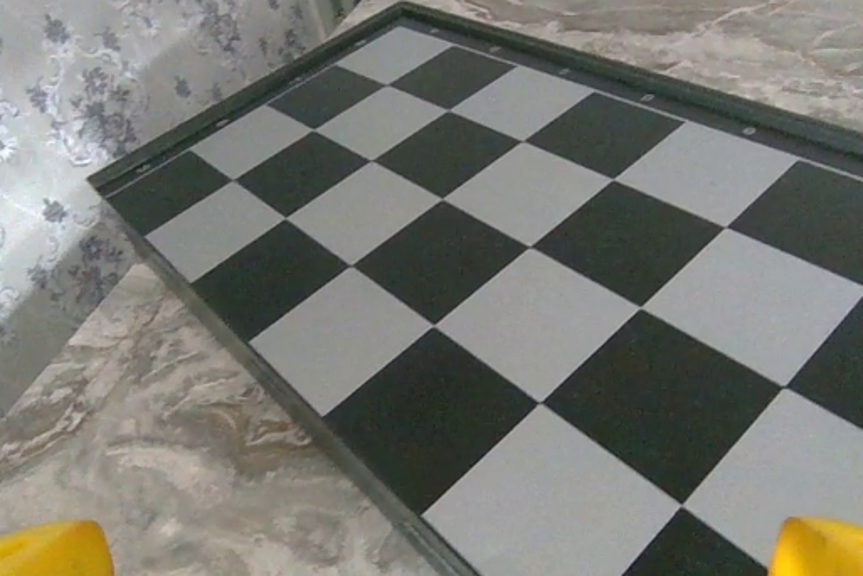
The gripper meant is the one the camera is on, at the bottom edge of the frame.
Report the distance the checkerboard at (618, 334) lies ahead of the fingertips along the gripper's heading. 0.085 meters.
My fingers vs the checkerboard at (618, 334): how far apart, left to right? Right 0.048 meters.
